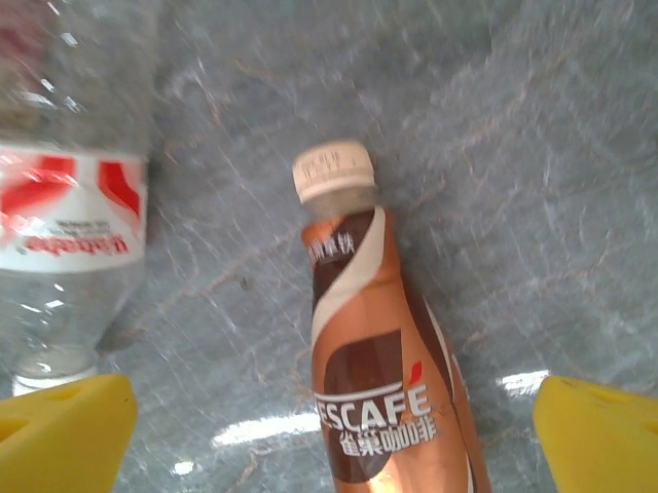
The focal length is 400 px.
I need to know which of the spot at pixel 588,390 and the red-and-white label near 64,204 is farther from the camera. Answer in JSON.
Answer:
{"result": "red-and-white label near 64,204"}
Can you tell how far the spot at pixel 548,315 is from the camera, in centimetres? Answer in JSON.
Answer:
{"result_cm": 17.1}
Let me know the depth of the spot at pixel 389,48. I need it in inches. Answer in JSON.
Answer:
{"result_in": 6.7}
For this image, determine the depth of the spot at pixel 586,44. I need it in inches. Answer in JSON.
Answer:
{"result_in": 6.1}
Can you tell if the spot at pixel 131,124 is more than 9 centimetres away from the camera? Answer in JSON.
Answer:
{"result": true}
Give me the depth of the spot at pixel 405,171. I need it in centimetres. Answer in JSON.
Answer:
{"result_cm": 17.6}
